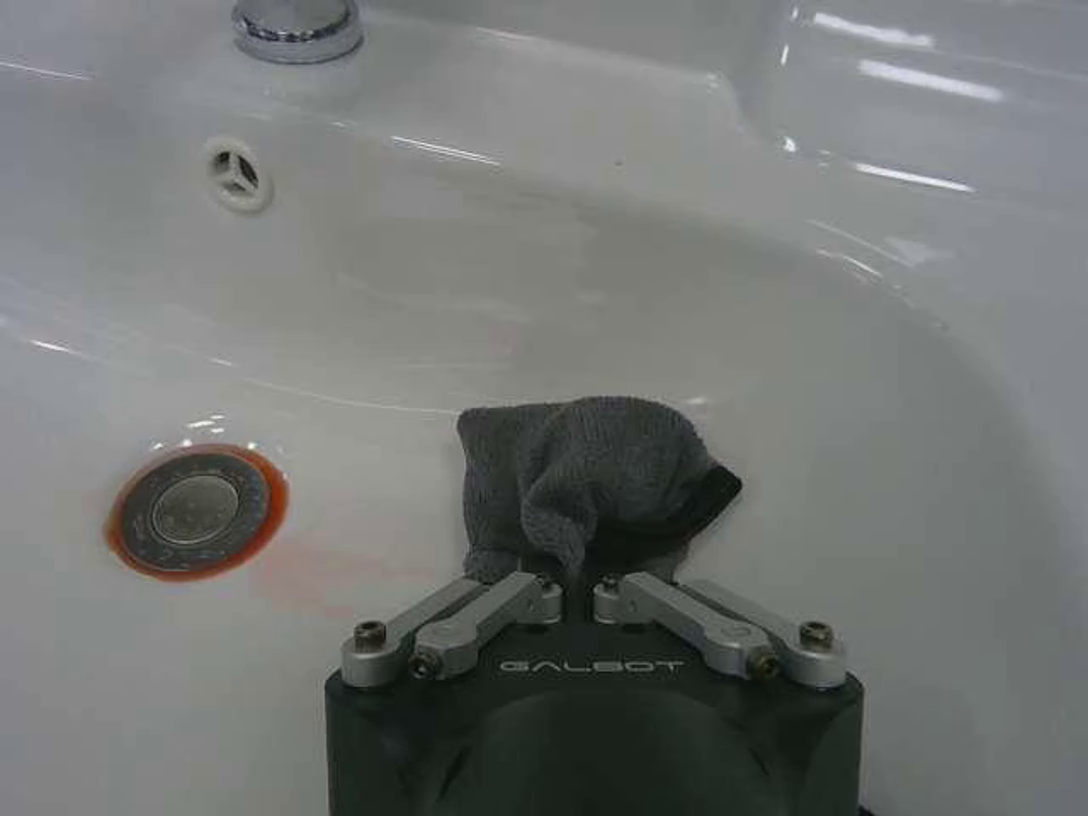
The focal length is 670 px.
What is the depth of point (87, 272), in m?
0.294
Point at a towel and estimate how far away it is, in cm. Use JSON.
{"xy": [556, 502], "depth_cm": 18.4}
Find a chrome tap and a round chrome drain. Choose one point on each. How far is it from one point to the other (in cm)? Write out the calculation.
Chrome tap: at (277, 29), depth ≈ 25.5 cm
Round chrome drain: at (194, 510), depth ≈ 27.3 cm
Gap in the image plane ≈ 19.4 cm
Depth gap = 27.3 − 25.5 = 1.8 cm
Total distance = √(gap in the image plane² + depth gap²) = √(19.4² + 1.8²) = 19.5 cm
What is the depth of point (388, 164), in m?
0.241
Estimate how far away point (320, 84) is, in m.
0.254
